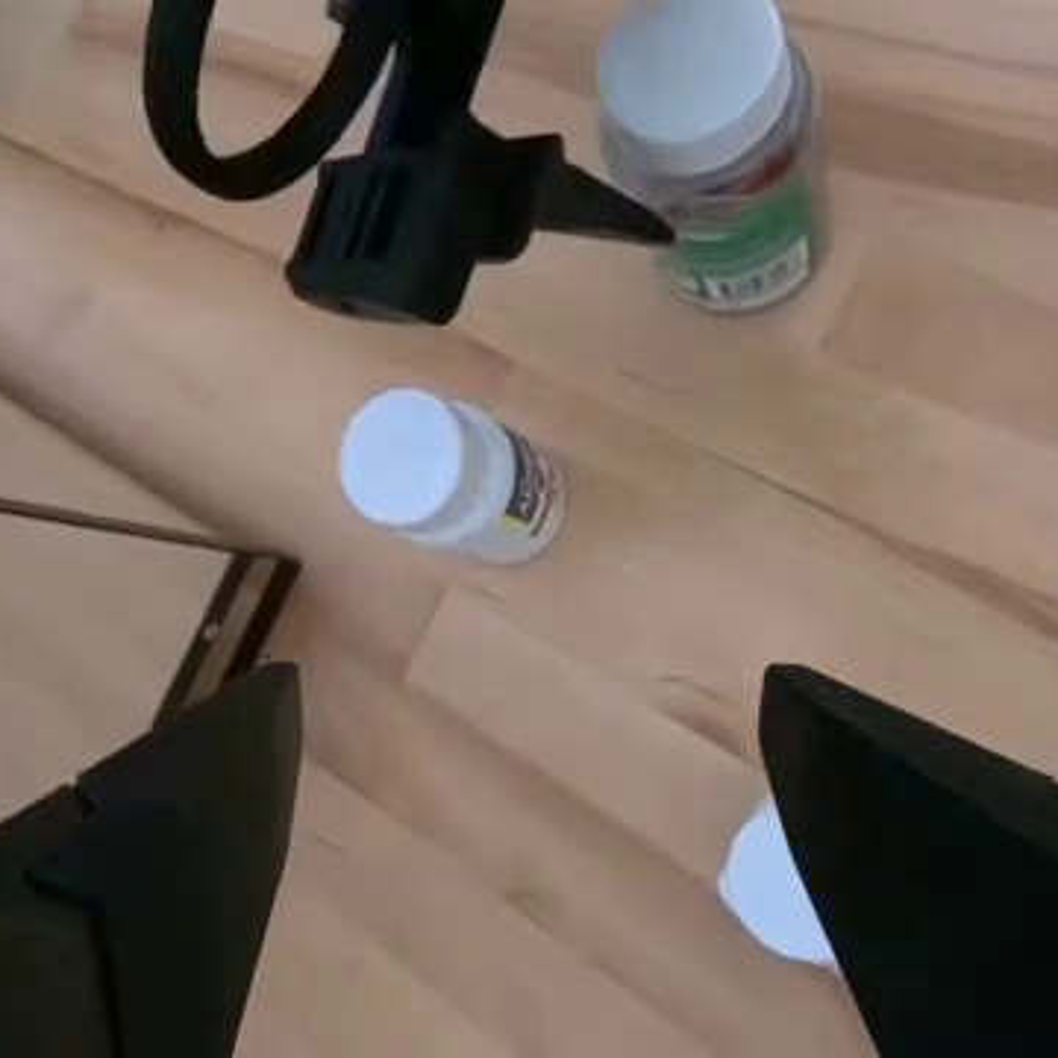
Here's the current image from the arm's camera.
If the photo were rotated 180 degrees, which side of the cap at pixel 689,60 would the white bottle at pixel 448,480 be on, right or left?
Right

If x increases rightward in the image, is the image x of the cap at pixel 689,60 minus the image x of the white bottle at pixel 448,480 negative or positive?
Positive

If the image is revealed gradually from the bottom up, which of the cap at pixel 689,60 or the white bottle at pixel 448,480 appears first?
The white bottle

